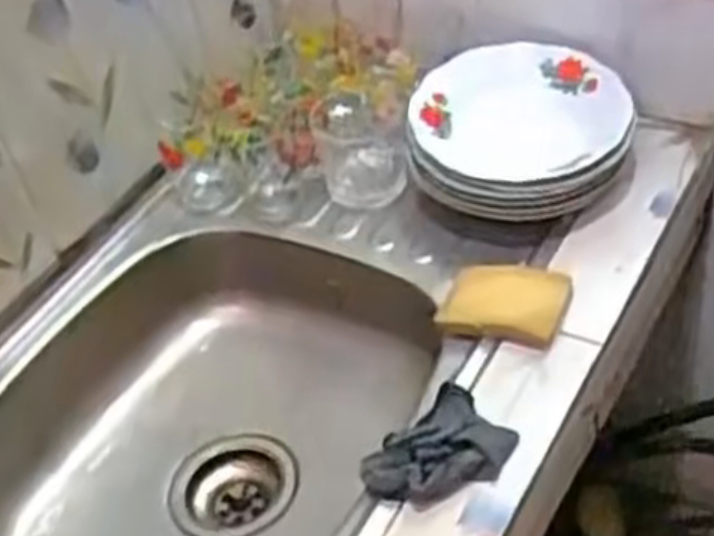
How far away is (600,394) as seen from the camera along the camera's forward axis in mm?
974

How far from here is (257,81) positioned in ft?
3.718

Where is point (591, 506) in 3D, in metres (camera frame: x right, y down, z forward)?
(0.319, 0.326, 1.523)

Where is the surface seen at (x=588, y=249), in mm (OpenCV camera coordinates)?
(209, -17, 1013)

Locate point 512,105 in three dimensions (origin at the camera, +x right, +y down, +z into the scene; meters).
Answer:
(0.149, -0.156, 1.087)

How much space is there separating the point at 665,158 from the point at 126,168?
1.710 ft

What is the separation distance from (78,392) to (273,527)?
0.726ft

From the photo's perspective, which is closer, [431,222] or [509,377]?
[509,377]

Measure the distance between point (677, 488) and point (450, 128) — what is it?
2.290 ft

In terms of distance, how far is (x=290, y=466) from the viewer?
3.537 ft

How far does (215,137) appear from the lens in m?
1.063

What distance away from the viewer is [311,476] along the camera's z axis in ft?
3.520

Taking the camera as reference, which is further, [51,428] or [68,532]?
[51,428]

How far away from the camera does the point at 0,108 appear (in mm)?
992

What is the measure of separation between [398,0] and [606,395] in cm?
46.7

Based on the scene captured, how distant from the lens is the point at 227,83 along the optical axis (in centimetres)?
112.6

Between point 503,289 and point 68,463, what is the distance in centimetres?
42.5

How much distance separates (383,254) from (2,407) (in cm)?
35.3

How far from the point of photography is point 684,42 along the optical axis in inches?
42.83

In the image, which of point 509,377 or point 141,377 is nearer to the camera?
point 509,377

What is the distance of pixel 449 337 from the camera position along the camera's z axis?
3.255 ft
